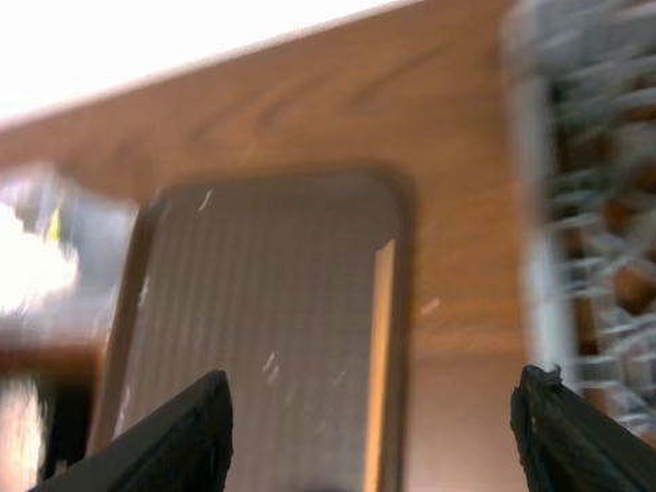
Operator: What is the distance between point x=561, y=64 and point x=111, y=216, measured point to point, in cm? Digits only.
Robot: 47.7
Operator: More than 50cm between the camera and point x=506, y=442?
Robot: no
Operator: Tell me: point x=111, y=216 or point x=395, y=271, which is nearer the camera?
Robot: point x=395, y=271
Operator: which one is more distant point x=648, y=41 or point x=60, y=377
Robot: point x=60, y=377
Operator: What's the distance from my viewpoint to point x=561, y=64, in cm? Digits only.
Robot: 32.4
